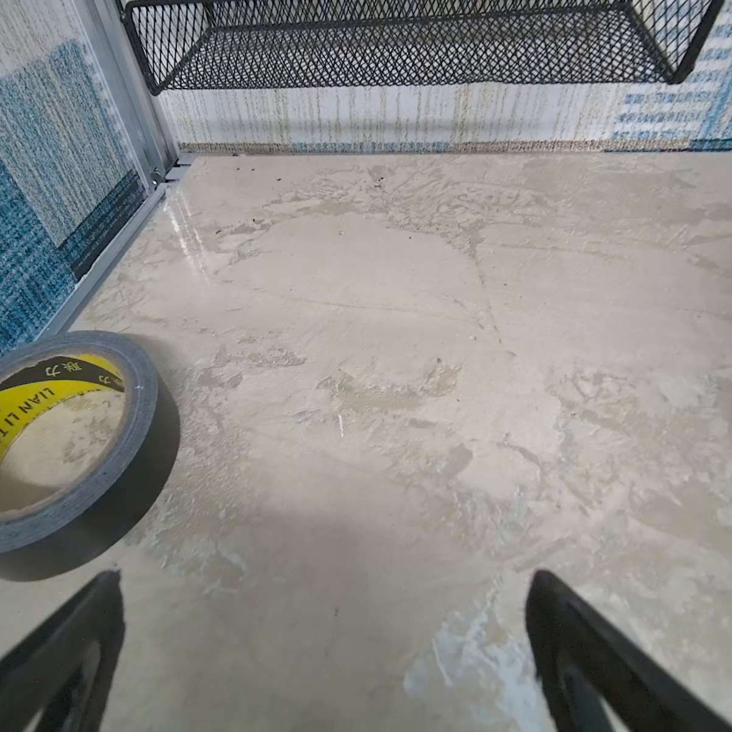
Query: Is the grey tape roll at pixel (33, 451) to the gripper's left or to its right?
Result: left
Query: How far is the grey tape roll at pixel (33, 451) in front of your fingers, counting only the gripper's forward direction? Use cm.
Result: approx. 9.9 centimetres
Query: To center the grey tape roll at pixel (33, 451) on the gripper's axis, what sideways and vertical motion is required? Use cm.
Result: 14.6 centimetres left, 4.4 centimetres down
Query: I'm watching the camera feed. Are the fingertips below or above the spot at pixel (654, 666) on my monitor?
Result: above
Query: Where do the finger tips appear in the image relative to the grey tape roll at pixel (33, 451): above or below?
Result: below
